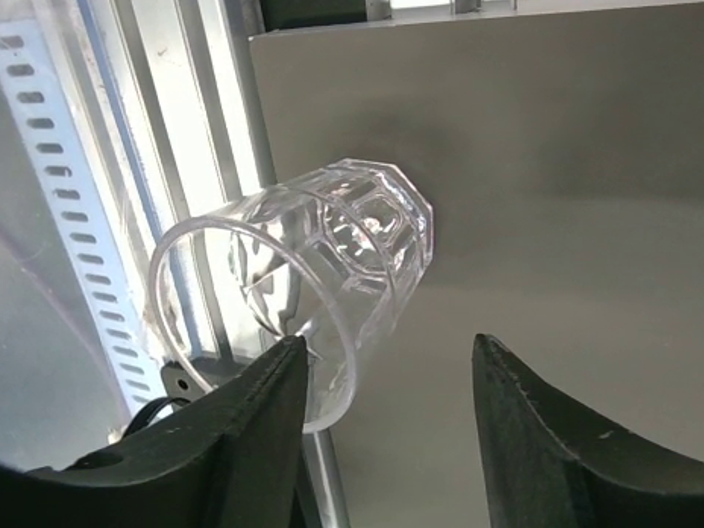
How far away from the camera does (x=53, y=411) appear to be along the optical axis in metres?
0.392

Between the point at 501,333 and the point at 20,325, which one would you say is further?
the point at 20,325

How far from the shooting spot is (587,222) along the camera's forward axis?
0.167 metres

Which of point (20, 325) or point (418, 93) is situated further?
point (20, 325)

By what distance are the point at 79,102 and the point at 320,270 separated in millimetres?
163

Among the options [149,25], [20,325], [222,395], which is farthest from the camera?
[20,325]

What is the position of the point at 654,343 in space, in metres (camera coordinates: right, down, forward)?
(0.092, 0.024, 0.173)

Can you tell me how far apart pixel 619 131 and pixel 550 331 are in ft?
0.223

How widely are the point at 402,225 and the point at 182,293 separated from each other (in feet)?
0.440

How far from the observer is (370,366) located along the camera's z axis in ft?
0.777

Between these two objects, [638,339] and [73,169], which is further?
[73,169]

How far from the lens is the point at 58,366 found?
360mm

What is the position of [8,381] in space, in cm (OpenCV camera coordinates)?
(-22.8, 7.8, 40.1)

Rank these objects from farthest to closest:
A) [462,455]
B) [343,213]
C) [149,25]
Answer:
[462,455]
[149,25]
[343,213]

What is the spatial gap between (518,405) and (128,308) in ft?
0.796

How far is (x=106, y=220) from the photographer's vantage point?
272 millimetres

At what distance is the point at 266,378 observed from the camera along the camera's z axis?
4.45 inches

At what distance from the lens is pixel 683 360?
6.73 inches

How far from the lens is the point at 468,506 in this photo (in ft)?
0.806

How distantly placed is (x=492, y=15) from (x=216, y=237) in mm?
139

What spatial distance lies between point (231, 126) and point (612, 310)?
143mm

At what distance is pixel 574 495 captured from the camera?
64 millimetres

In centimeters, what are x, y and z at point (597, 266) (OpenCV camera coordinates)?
(7.3, 0.1, 17.2)
